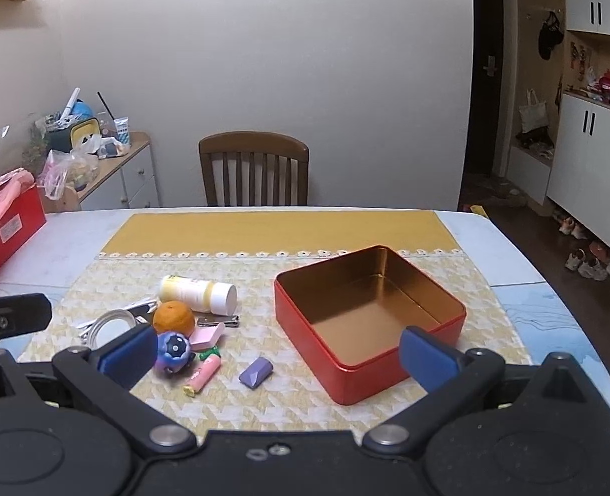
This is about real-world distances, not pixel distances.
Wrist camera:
The straight-line distance between point (161,373) and point (212,285) is 138 mm.
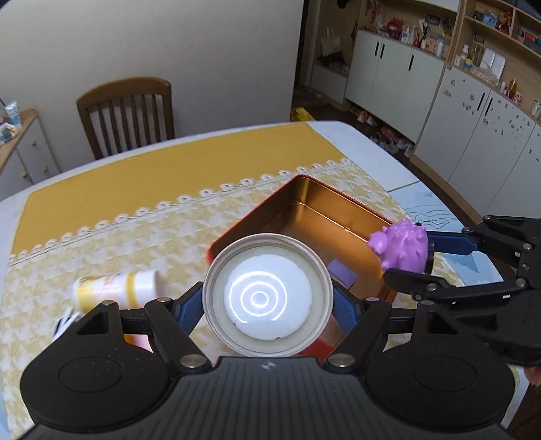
The straight-line distance between point (161,279) and point (315,43) is 3075 mm.
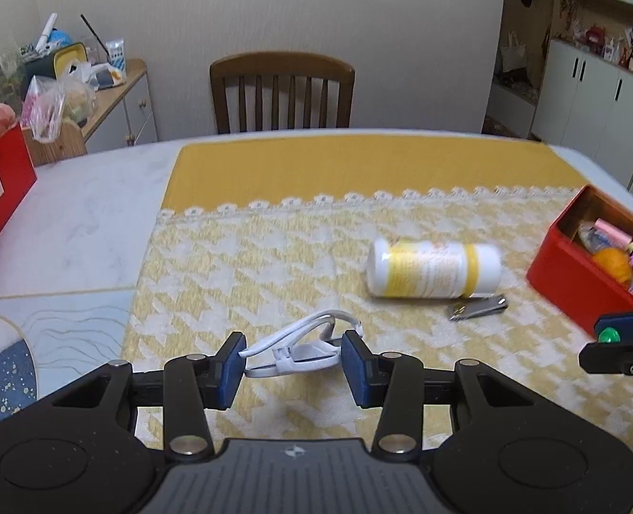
The straight-line distance between point (143,30) and point (468,152) is 968 mm.
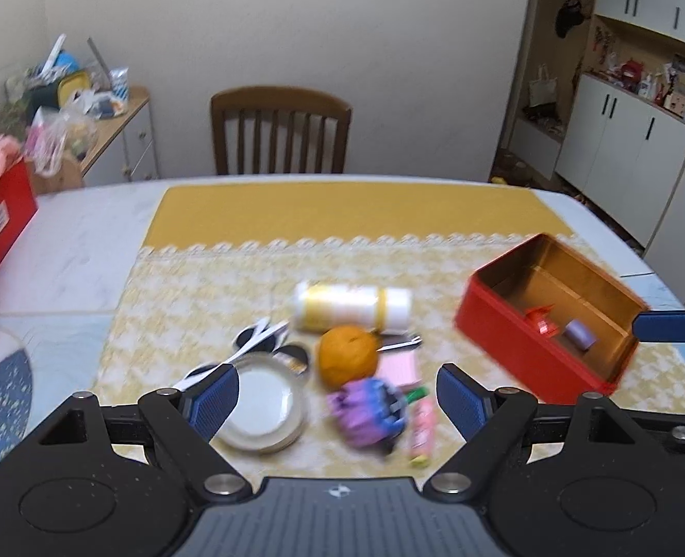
The straight-line distance between point (399,389) and point (413,370) is 21 mm.
